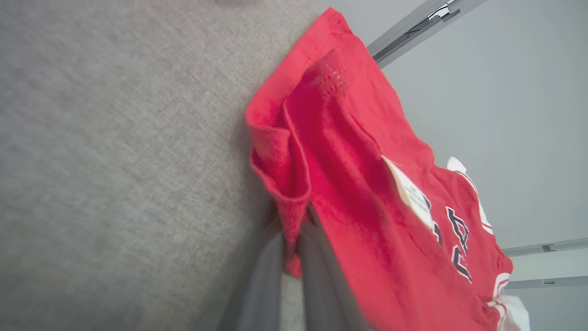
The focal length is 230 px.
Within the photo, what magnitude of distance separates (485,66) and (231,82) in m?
0.70

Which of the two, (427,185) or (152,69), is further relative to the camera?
(427,185)

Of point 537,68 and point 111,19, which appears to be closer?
point 111,19

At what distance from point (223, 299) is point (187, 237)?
0.94 inches

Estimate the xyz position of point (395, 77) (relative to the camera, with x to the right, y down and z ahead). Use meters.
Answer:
(0.274, -0.265, 0.607)

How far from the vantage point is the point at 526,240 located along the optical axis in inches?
35.44

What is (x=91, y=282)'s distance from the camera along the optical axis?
0.182ft

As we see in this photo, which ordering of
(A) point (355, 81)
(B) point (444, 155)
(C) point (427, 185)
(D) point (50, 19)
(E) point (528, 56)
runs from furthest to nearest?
(B) point (444, 155)
(E) point (528, 56)
(C) point (427, 185)
(A) point (355, 81)
(D) point (50, 19)

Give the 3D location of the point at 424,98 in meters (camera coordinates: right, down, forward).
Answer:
(0.365, -0.216, 0.625)

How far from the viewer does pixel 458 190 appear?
0.27 metres

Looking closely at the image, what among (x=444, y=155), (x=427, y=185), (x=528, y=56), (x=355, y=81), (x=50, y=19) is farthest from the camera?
(x=444, y=155)

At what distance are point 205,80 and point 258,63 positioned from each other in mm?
38

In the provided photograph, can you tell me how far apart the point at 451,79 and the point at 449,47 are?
3.32 inches

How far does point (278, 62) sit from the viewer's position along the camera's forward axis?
132mm

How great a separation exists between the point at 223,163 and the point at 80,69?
0.05m

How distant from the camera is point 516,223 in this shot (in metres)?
0.85

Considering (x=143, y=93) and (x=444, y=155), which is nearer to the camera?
(x=143, y=93)

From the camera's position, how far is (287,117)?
0.358 ft

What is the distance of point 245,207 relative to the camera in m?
0.09

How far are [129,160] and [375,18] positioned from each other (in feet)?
2.05

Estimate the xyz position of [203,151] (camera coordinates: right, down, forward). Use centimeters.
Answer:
(-3.4, -0.9, 8.4)

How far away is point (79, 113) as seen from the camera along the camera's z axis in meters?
0.06

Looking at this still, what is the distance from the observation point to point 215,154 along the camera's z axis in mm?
87
